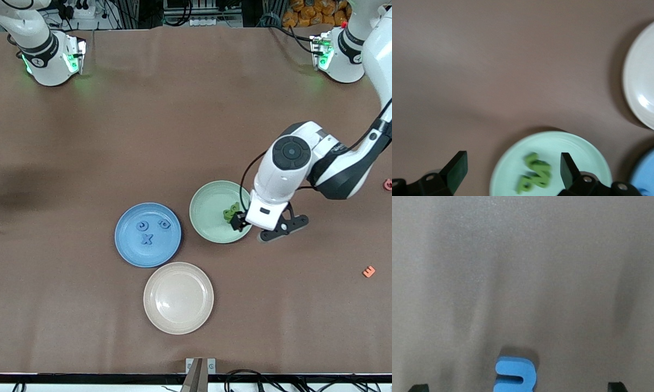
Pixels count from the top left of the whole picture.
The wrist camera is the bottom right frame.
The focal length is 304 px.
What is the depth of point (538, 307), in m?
0.178
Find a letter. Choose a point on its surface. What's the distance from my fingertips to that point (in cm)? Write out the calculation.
Where the fingertips would meet: at (519, 387), depth: about 16.4 cm
Letter: at (515, 390), depth: about 17.5 cm
Forward = object depth - fingertip depth = 17.5 - 16.4 = 1.1 cm
Right of the fingertips: about -0.3 cm
Down from the fingertips: about 0.5 cm
Total distance = sqrt(forward^2 + right^2 + down^2) = sqrt(1.1^2 + (-0.3)^2 + 0.5^2) = 1.2 cm
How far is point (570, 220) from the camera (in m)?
0.174
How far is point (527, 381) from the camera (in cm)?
17.5
